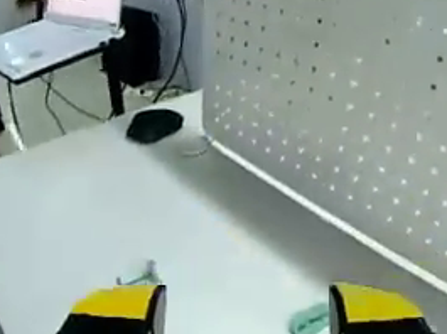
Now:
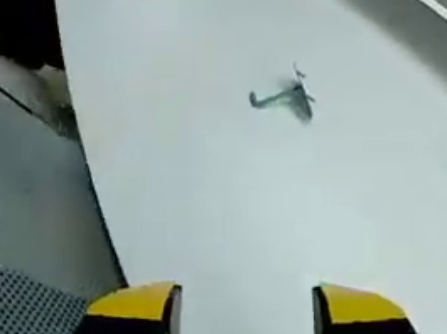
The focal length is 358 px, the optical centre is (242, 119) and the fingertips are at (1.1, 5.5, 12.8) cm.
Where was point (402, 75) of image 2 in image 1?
[236, 251]
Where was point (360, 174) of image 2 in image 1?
[202, 333]
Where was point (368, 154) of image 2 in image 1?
[208, 318]
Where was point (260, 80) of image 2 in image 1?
[123, 265]
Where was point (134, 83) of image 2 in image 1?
[30, 267]
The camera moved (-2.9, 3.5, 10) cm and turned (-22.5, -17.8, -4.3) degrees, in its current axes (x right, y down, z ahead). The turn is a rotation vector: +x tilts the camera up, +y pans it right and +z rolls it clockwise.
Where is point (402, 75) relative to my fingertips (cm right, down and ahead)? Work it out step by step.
Same point in image 1: (236, 251)
Lens distortion: too large to triangulate
Depth by eye ≈ 28.5 cm
Right of the camera ≈ 13.7 cm
Down from the camera ≈ -3.9 cm
From the fingertips = (right, down, depth) - fingertips = (13.7, -3.9, 28.5) - (1.1, 5.5, 12.8) = (12.6, -9.4, 15.7) cm
Between the fingers? no
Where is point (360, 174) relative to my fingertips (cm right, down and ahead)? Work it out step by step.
Same point in image 1: (202, 333)
Lens distortion: too large to triangulate
Depth by eye ≈ 22.8 cm
Right of the camera ≈ 7.8 cm
Down from the camera ≈ 3.7 cm
From the fingertips = (right, down, depth) - fingertips = (7.8, 3.7, 22.8) - (1.1, 5.5, 12.8) = (6.7, -1.8, 10.0) cm
Between the fingers? no
